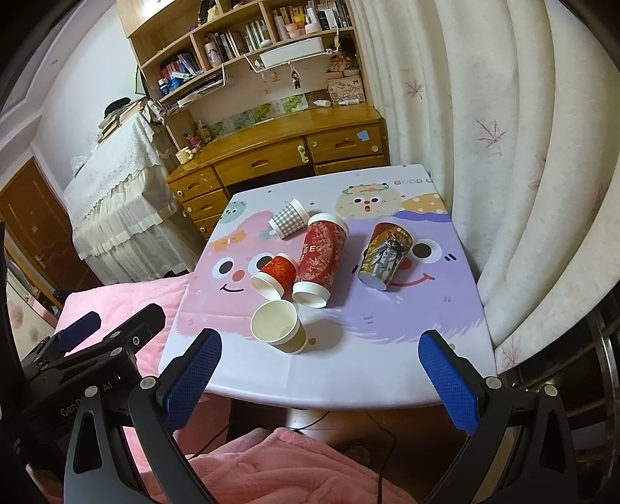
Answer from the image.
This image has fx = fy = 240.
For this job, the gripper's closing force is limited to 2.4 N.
what is distance of the spot at pixel (328,190) to the camera
Give it in mm. Reply in plain English.
Answer: Maybe 676 mm.
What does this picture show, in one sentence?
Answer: It shows a gripper facing a cartoon-printed table with a group of paper cups on it, in a room with a wooden desk and bookshelves.
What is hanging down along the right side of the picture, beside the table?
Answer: It is a long, pale cream curtain with a scattered leaf-like pattern.
Camera distance of the spot at pixel (212,255)? Give it in mm. Reply in plain English.
Answer: It's about 630 mm away.
Depth to the picture-print cup at pixel (384,256), please. Give it in mm. Reply in plain English.
Answer: The depth is 411 mm.
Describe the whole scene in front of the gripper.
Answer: Several paper cups in different designs sit on a table covered with colourful cartoon faces. Behind it is a wooden desk with drawers and shelves of books, with a pale curtain on the right and pink fabric at the lower left. Black gripper fingers with blue pads reach in from the bottom.
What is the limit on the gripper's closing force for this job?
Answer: 2.4 N
Does the spot at pixel (223,282) sit beyond the 200 mm mark from the camera? Yes or no?
Answer: Yes
